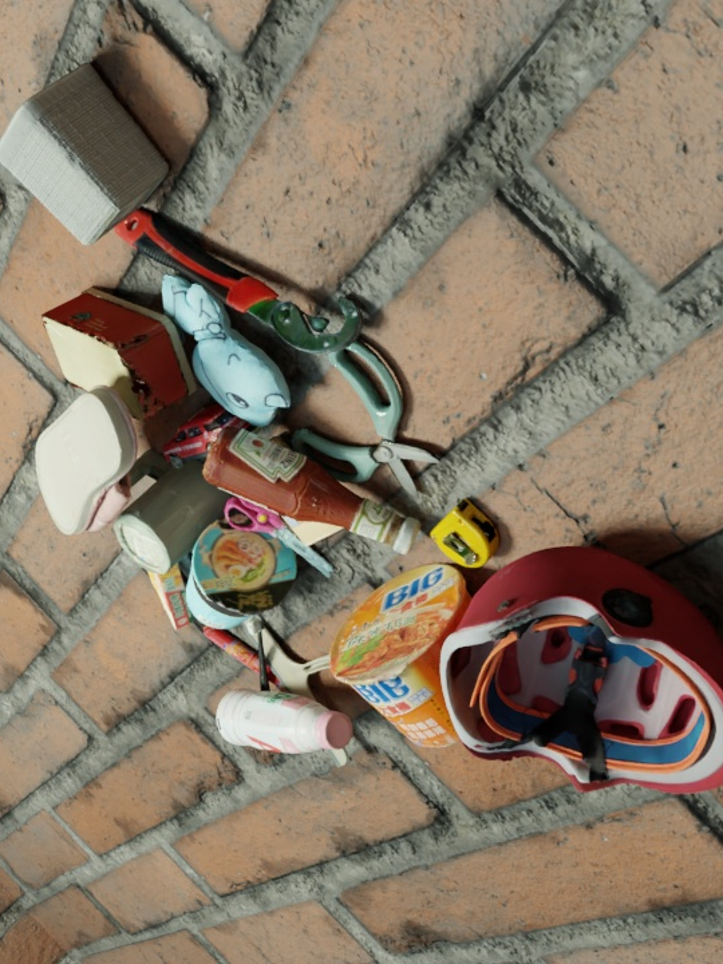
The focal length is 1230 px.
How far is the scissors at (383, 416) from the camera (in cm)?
110.5
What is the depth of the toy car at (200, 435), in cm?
122.7
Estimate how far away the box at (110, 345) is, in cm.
119.4
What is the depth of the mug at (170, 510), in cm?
131.5
